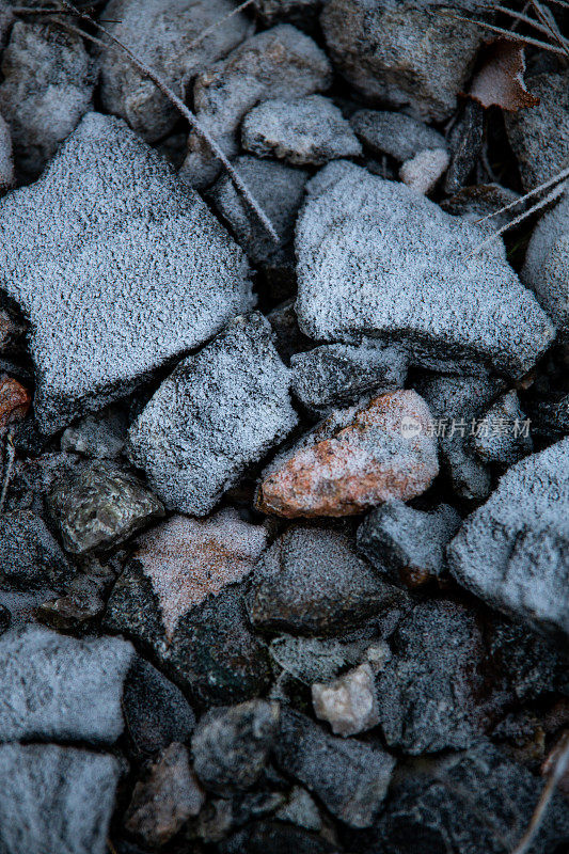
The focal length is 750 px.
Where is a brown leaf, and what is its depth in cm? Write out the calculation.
Position in the image: (503, 77)
Edge pixels: (502, 38), (503, 109)
Size in the image = √((503 − 502)² + (109 − 38)²) = 71 px
Actual size ≈ 3.1 cm
Depth = focal length × actual size ÷ size in the image = 750 × 3.1 ÷ 71 = 32.7 cm
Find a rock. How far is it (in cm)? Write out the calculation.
Position in the image: (409, 275)
Edge pixels: (300, 216), (546, 348)
Size in the image = √((546 − 300)² + (348 − 216)²) = 279 px
Actual size ≈ 11.9 cm
Depth = focal length × actual size ÷ size in the image = 750 × 11.9 ÷ 279 = 32.0 cm
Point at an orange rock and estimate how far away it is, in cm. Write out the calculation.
Position in the image: (356, 461)
Edge pixels: (257, 504), (432, 425)
Size in the image = √((432 − 257)² + (504 − 425)²) = 192 px
Actual size ≈ 7.9 cm
Depth = focal length × actual size ÷ size in the image = 750 × 7.9 ÷ 192 = 30.9 cm
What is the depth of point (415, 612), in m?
0.307
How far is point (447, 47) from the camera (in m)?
0.333
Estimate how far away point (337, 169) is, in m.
0.340
